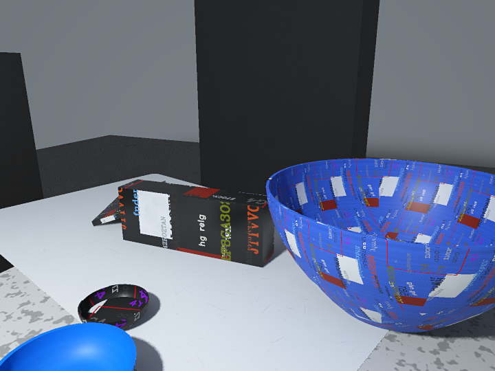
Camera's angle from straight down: 73 degrees
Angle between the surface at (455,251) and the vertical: 7 degrees
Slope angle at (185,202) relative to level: 90 degrees
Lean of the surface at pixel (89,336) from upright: 26 degrees
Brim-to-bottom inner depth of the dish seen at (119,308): 0.4 in
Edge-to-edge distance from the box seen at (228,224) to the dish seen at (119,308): 4.0 in
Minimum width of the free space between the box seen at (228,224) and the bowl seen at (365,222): 0.8 in
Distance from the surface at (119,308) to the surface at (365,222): 10.9 in
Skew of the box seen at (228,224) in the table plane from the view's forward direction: 67 degrees
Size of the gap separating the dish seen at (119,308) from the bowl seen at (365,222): 5.0 in
